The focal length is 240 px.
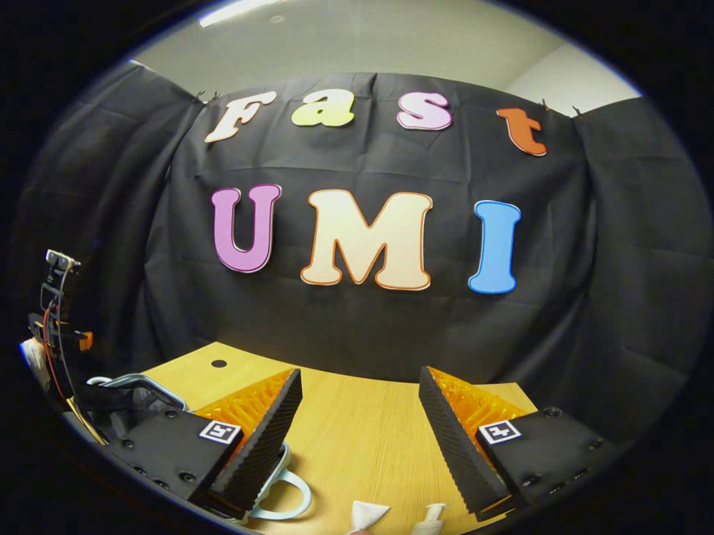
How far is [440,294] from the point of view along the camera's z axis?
2.281 feet

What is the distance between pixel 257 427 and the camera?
75 mm

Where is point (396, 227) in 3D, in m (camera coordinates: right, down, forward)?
(0.121, -0.138, 0.709)

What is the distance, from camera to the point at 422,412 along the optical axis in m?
0.517

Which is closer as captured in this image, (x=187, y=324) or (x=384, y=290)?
(x=384, y=290)

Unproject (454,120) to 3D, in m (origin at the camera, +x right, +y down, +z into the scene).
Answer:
(0.366, -0.646, 0.696)

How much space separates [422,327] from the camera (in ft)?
2.310

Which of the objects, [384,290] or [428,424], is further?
[384,290]

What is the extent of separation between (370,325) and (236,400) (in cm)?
64.6

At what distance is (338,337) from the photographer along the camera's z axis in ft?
2.411

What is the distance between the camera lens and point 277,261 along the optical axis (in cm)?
75.2

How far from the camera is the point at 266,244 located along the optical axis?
738mm

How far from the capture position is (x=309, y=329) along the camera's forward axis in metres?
0.748

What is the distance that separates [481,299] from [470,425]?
27.60 inches

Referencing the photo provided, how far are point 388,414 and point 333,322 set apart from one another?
365 mm

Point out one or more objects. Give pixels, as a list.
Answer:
- white pump bottle (429, 516)

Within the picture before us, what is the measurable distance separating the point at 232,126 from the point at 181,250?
2.197ft

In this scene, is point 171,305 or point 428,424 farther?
point 171,305
